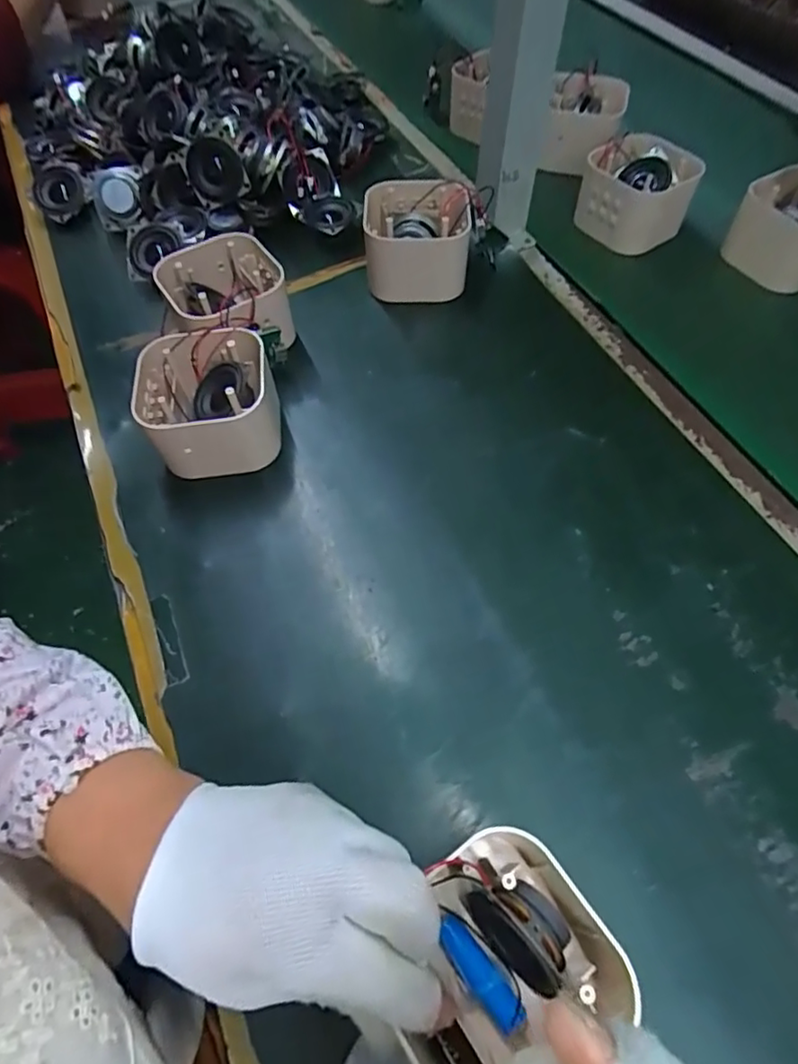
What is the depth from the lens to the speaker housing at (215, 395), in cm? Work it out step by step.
Edge pixels: (208, 331), (208, 478)
True size across the view: about 10.8 cm
Size in pixels = 478 - 331 = 147 px
Focal length: about 570 px
Depth = focal length * true size / size in pixels = 570 * 10.8 / 147 = 41.9 cm
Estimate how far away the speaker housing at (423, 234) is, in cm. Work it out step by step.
Edge pixels: (417, 179), (417, 303)
True size across the view: about 10.8 cm
Size in pixels = 303 - 179 = 124 px
Depth = focal length * true size / size in pixels = 570 * 10.8 / 124 = 49.6 cm
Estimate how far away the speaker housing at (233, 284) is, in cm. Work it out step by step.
Edge pixels: (154, 281), (286, 281)
True size across the view: about 10.8 cm
Size in pixels = 286 - 154 = 132 px
Depth = focal length * true size / size in pixels = 570 * 10.8 / 132 = 46.6 cm
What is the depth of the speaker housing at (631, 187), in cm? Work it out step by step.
Edge pixels: (661, 138), (611, 251)
True size across the view: about 11.7 cm
Size in pixels = sqrt((661 - 611)^2 + (251 - 138)^2) = 124 px
Depth = focal length * true size / size in pixels = 570 * 11.7 / 124 = 53.8 cm
